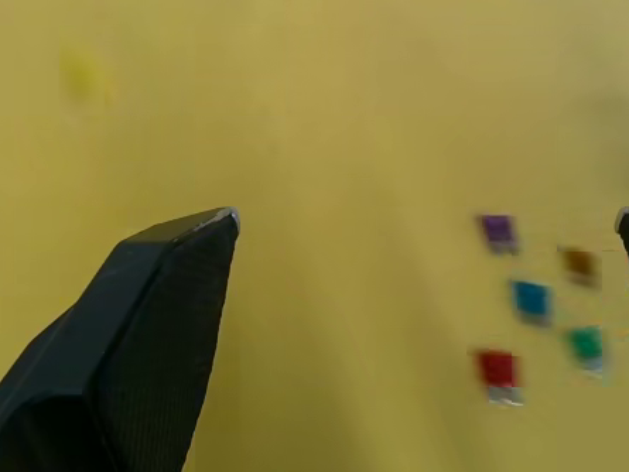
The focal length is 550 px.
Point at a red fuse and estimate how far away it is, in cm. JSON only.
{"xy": [496, 363], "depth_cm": 20.3}
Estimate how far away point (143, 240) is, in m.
0.08
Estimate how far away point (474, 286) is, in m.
0.22
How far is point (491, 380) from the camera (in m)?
0.20
